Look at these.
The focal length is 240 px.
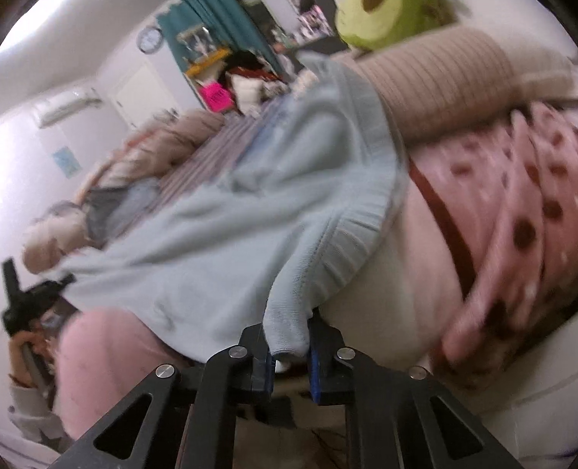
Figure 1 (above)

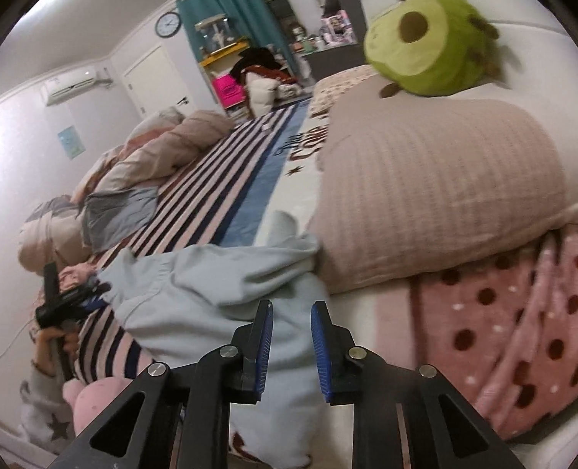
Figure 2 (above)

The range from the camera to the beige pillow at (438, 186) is 16 centimeters.
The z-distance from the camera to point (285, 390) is 15 centimeters.
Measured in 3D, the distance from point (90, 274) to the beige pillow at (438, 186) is 72 centimeters.
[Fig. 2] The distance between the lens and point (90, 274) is 45 centimeters.
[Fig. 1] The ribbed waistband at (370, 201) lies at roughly 15 centimeters from the camera.
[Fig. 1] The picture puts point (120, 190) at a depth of 72 centimeters.
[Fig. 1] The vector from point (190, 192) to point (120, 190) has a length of 46 centimeters.
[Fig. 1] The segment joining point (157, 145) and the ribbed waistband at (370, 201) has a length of 106 centimeters.
